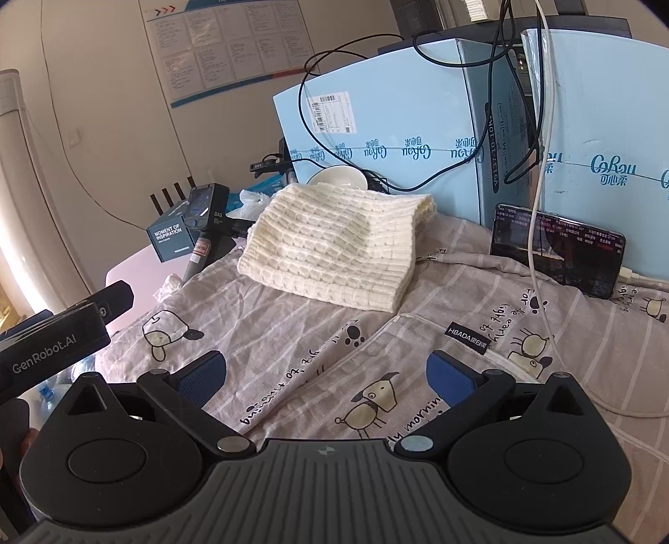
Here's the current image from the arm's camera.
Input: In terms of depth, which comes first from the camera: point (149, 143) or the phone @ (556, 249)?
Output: For point (149, 143) versus the phone @ (556, 249), closer to the camera is the phone @ (556, 249).
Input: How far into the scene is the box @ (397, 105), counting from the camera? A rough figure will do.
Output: From where the picture was taken, the box @ (397, 105) is about 36 cm away.
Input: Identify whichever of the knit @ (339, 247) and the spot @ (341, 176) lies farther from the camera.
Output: Of the knit @ (339, 247) and the spot @ (341, 176), the one sitting further away is the spot @ (341, 176).
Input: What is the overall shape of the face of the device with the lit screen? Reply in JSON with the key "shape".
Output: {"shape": "rectangle"}
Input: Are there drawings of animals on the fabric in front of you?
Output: Yes, there are.
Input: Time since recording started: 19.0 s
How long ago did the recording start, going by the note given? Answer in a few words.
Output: 19.0 s ago
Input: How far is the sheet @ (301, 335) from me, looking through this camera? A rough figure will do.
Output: Measured from the camera, the sheet @ (301, 335) is 31 cm away.
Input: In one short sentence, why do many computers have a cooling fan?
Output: A fan moves heat away from parts such as the processor so they don't overheat.
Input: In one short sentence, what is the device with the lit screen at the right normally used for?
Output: It is normally used for making calls, messaging and running apps.
